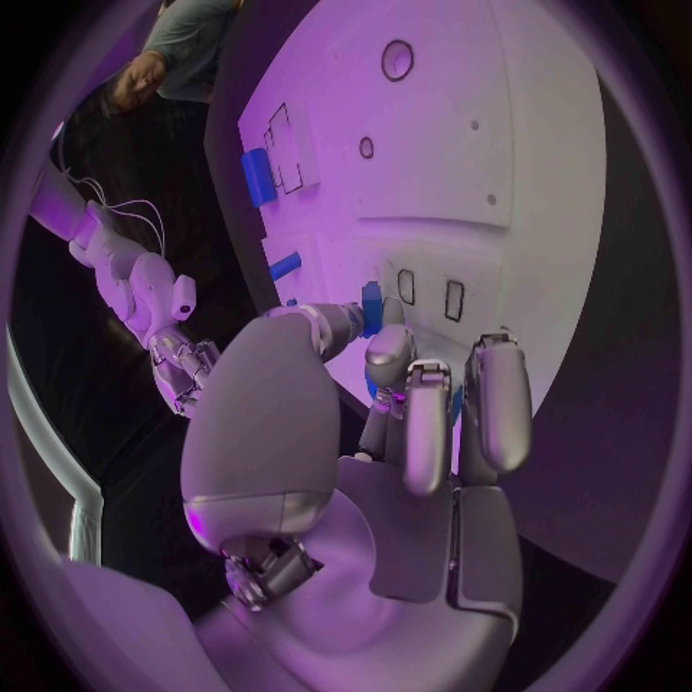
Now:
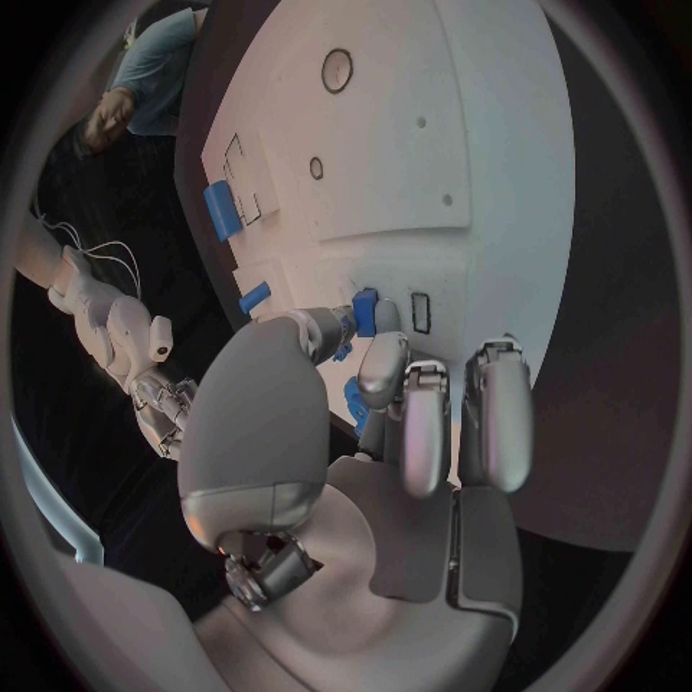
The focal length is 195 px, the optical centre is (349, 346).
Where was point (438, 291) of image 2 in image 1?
[473, 282]
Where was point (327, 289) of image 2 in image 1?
[363, 266]
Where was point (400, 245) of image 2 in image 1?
[440, 234]
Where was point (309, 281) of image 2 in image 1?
[343, 257]
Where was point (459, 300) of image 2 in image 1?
[491, 294]
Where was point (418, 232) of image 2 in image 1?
[460, 225]
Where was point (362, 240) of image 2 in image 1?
[404, 223]
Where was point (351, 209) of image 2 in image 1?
[397, 192]
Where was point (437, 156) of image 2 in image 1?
[486, 158]
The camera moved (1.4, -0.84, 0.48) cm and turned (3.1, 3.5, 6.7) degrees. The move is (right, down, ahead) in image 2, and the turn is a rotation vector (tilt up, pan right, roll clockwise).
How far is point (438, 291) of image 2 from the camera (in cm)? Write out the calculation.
Match in image 1: (473, 282)
Lens distortion: too large to triangulate
Depth by eye: about 10.1 cm
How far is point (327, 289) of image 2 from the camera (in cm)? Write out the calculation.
Match in image 1: (363, 266)
Lens distortion: too large to triangulate
Depth by eye: about 16.2 cm
